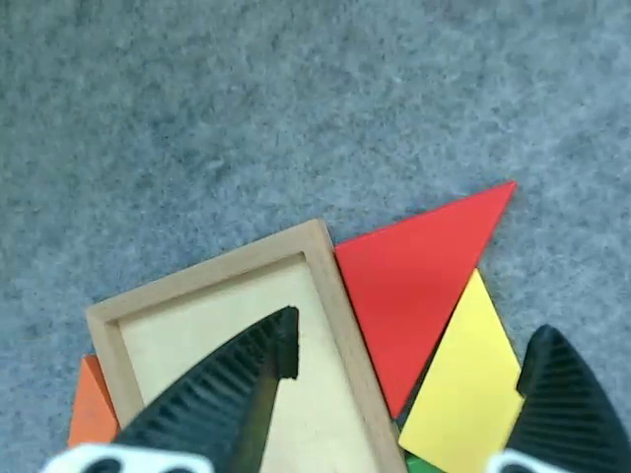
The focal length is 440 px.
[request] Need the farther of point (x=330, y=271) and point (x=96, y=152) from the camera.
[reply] Point (x=96, y=152), it's more distant.
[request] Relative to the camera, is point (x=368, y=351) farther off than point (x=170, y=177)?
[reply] no
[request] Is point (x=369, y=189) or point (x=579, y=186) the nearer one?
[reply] Point (x=579, y=186) is nearer the lens.
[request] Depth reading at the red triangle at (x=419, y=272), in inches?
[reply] The depth is 6.3 in.
